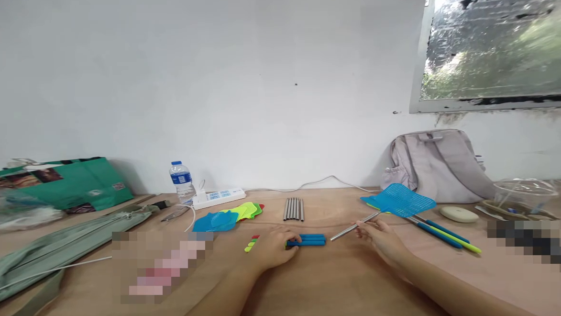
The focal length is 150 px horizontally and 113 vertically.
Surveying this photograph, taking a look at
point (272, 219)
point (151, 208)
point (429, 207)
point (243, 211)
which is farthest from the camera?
point (151, 208)

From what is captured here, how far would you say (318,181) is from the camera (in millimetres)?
710

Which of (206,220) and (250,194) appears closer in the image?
(206,220)

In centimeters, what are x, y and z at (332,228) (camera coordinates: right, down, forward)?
(14.7, 26.3, 40.6)

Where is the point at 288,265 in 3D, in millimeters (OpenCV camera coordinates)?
(16, 292, 300)

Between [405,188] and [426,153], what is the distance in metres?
0.350

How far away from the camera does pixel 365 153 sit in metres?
0.663

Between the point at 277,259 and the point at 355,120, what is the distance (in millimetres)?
665

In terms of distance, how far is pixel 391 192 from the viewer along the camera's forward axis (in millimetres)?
368

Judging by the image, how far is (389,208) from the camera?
0.342m

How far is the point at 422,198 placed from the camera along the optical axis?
0.331 metres

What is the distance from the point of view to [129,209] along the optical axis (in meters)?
0.614

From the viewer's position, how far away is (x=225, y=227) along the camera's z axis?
1.491 ft

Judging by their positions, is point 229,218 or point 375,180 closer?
point 229,218

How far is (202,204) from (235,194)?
4.97 inches

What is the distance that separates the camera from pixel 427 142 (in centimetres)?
58.2

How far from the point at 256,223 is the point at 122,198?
72.6 centimetres

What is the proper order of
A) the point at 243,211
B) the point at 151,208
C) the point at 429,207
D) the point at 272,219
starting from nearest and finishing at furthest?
the point at 429,207
the point at 272,219
the point at 243,211
the point at 151,208

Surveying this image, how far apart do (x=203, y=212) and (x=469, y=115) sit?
121.7 cm

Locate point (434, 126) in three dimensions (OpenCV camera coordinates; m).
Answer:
(0.675, -0.182, 0.620)

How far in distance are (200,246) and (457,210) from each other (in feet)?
2.418

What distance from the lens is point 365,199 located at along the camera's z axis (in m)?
0.541

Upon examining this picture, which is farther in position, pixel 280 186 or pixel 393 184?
pixel 280 186
